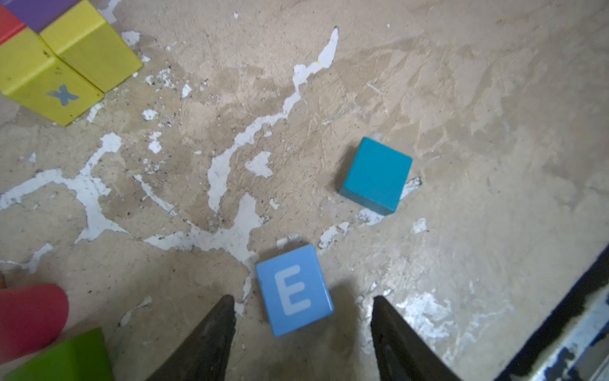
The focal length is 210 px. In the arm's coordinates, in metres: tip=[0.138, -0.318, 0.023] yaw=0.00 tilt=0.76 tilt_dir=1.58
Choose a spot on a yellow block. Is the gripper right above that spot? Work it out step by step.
Yellow block: at (81, 37)
Going straight down, the gripper lands at: (301, 309)
Error right in the picture ~ -0.117 m
Error up in the picture ~ 0.126 m
Picture right, in the arm's axes = (cos(yaw), sin(yaw)) = (cos(0.00), sin(0.00)) = (1.000, 0.000)
Picture up, in the arm's axes = (-sin(yaw), cos(yaw)) = (0.000, 1.000)
Move = error right * picture right + error up * picture up = -0.117 * (1.000, 0.000) + 0.126 * (0.000, 1.000) = (-0.117, 0.126) m
Goal = tip + move = (0.138, -0.318) + (-0.117, 0.126) = (0.021, -0.192) m
Distance to move = sqrt((-0.117)**2 + 0.126**2) = 0.172 m
Lined up (within 0.02 m)? 0.172 >= 0.02, so no
